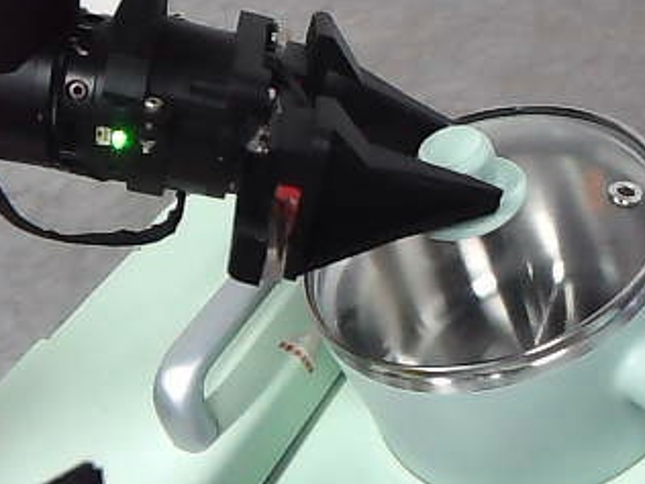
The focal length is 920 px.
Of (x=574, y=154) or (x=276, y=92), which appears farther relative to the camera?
(x=574, y=154)

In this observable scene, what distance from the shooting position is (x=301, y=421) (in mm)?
446

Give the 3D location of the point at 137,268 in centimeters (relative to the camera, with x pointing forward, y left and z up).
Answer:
(54.6, 10.6, -1.6)

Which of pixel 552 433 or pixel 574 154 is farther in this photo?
pixel 574 154

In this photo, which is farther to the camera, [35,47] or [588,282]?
[588,282]

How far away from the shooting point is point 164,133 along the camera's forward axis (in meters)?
0.315

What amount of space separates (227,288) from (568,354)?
181mm

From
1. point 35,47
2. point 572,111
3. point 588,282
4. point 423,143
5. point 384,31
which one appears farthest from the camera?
point 384,31

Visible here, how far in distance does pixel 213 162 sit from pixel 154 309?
203 millimetres

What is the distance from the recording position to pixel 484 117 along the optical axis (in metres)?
0.397

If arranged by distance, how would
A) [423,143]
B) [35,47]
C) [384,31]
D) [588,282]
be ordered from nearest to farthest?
[35,47]
[588,282]
[423,143]
[384,31]

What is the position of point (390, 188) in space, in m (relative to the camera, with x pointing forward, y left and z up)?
(0.323, -0.024, 0.019)

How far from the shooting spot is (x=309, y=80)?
13.53 inches

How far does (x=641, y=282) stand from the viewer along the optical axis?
32.0cm

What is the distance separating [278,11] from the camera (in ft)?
3.146

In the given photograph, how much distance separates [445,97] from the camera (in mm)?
726

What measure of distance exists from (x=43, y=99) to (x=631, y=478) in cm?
26.3

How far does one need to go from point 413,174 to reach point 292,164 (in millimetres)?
45

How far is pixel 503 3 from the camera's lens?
80.1cm

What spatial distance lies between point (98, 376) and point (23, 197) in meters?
0.418

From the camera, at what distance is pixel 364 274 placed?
0.378 m

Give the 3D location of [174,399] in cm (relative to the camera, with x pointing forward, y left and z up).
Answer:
(41.2, 6.5, -6.9)

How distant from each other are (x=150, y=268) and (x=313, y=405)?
5.70 inches
